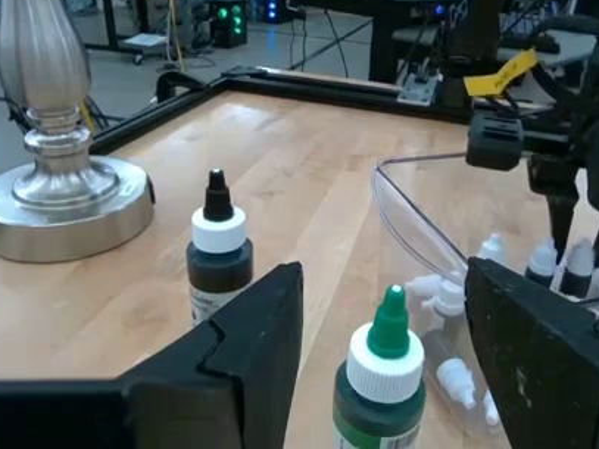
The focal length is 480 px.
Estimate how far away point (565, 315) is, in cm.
7.4
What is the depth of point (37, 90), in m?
0.324
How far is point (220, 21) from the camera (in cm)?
367.5
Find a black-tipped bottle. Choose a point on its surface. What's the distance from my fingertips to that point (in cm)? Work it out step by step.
Where the fingertips would meet: at (380, 273), depth ≈ 11.0 cm
Black-tipped bottle: at (220, 252), depth ≈ 23.9 cm
Ahead = object depth − fingertip depth = 23.9 − 11.0 = 12.9 cm
Right of the fingertips ≈ -6.8 cm
Down from the fingertips ≈ 1.2 cm
Total distance = √(ahead² + right² + down²) = √(12.9² + (-6.8)² + 1.2²) = 14.6 cm
